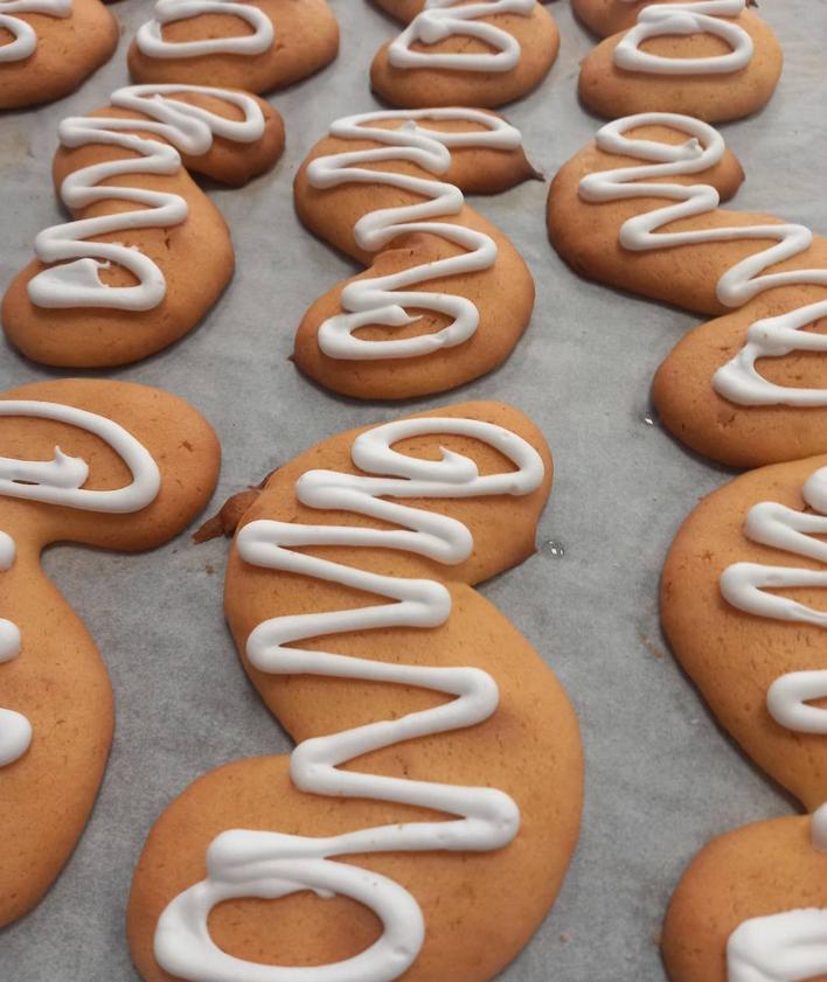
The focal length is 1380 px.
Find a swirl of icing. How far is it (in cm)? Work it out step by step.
Position in the image: (408, 221)
Edge pixels: (391, 356), (424, 111)
Apparent span = sqrt((424 - 391)**2 + (356 - 111)**2) = 247 px
Physical span ~ 8.2 cm
Distance = focal length * physical span / apparent span = 1380 * 8.2 / 247 = 45.8 cm
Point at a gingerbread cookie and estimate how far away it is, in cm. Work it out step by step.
Position in the image: (414, 251)
Edge pixels: (400, 398), (425, 111)
Apparent span = sqrt((425 - 400)**2 + (398 - 111)**2) = 288 px
Physical span ~ 9.3 cm
Distance = focal length * physical span / apparent span = 1380 * 9.3 / 288 = 44.6 cm
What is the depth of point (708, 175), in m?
0.472
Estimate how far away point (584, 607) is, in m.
0.399
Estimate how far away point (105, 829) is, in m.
0.367
